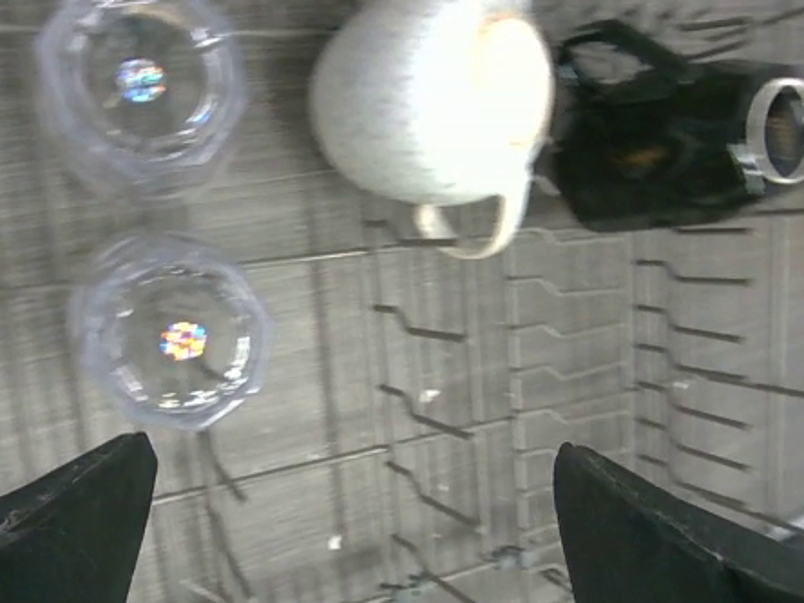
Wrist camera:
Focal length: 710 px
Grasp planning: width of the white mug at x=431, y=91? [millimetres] 98 mm
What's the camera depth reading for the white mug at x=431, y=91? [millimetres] 272 mm
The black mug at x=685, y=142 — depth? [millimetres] 326 mm
